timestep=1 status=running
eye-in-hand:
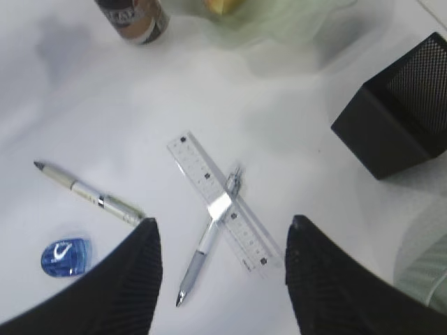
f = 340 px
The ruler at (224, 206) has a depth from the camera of thirty-four centimetres.
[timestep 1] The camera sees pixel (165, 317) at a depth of thirty-three centimetres.
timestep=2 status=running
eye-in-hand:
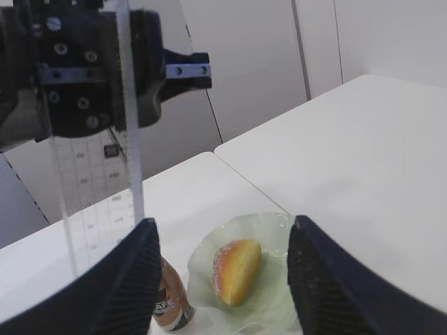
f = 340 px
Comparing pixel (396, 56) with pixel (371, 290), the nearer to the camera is pixel (371, 290).
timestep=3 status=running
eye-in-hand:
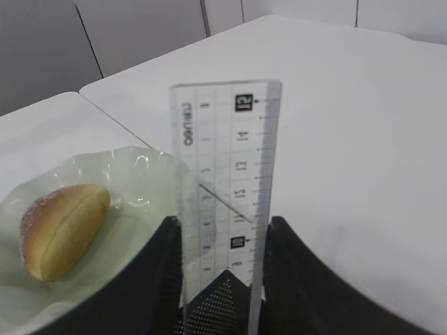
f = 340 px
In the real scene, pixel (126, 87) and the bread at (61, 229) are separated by forty-seven centimetres, point to point.
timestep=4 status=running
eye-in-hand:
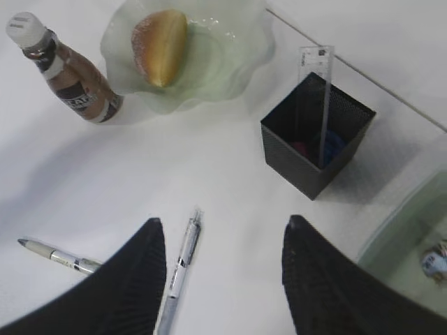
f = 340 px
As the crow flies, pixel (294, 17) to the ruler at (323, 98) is twenty centimetres.
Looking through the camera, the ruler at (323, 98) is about thirty-three centimetres away.
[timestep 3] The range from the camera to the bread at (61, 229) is thirty-two centimetres.
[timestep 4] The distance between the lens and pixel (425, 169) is thirty-seven centimetres.
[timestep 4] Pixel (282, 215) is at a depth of thirty-eight centimetres.
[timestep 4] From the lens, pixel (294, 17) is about forty-eight centimetres away.
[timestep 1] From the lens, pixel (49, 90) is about forty centimetres away.
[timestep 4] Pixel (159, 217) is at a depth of forty-one centimetres.
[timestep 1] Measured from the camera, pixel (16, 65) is forty-one centimetres away.
